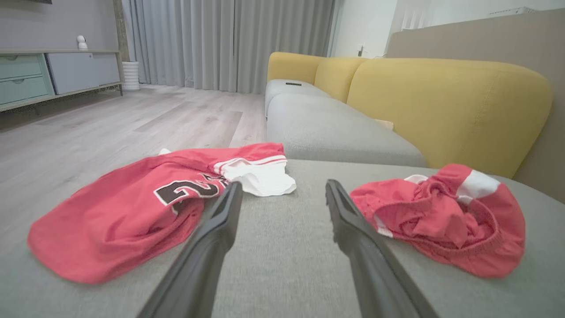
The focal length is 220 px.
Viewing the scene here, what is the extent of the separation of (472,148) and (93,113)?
2.638 metres

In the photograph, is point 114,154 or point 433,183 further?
point 114,154

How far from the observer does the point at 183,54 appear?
3.412m

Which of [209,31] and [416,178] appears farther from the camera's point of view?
[209,31]

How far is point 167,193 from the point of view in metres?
0.265

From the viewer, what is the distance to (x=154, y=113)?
205.7 cm

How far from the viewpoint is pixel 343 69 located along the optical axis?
1.830 meters

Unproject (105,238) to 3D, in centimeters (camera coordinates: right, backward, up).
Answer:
(-18.3, -21.6, -7.2)

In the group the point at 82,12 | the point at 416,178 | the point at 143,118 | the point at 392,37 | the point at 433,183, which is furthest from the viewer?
the point at 82,12

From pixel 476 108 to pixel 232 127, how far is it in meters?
1.647

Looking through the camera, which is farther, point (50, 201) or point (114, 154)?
point (114, 154)

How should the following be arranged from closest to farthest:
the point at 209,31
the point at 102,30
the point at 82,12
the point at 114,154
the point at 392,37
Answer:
the point at 114,154, the point at 392,37, the point at 82,12, the point at 102,30, the point at 209,31

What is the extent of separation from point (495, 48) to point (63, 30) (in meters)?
3.486

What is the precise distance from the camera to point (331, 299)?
0.719ft

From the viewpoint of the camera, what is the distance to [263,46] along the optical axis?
3.456 m

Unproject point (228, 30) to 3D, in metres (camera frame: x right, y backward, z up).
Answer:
(-0.841, -3.306, 2.156)

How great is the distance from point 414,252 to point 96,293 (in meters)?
0.363

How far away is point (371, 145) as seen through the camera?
0.775 metres

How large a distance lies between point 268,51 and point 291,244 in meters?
3.793

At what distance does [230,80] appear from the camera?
3628 millimetres

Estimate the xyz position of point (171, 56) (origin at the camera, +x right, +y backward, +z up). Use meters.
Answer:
(-1.780, -3.411, 1.811)

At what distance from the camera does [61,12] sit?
198.3 cm

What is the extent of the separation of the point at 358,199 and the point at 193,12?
13.077ft
